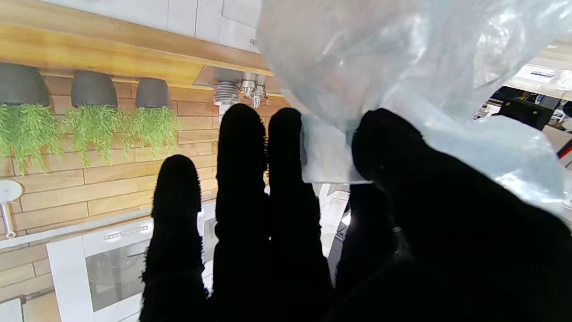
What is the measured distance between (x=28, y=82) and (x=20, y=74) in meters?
0.01

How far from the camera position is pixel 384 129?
0.263ft

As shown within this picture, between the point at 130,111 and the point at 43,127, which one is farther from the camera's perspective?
the point at 130,111

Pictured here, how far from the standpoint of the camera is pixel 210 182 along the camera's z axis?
0.57 m

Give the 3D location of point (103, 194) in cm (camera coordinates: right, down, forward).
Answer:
(-31.4, 5.9, 41.7)

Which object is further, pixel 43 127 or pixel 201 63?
pixel 201 63

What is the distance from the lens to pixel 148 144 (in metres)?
0.45

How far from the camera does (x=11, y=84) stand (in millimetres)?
308

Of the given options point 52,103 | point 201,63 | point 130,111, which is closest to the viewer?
point 52,103

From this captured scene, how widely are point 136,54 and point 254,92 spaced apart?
267 mm

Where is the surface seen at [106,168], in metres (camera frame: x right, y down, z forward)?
(-0.304, 0.014, 0.411)

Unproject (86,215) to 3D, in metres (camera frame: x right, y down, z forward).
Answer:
(-0.335, 0.093, 0.407)

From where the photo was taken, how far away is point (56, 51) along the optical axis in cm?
33.0

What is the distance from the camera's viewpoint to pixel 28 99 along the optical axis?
0.32m

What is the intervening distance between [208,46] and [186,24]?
58 millimetres

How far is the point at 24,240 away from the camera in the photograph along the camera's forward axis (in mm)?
357

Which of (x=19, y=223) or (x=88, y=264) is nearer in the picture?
(x=19, y=223)

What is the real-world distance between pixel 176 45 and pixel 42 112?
0.23m

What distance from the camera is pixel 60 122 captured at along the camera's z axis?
0.35 m

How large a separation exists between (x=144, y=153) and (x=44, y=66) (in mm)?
181

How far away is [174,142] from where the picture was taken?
1.591 ft

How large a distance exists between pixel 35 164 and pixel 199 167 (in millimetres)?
258

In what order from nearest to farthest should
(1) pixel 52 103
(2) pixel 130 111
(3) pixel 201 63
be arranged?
(1) pixel 52 103, (2) pixel 130 111, (3) pixel 201 63
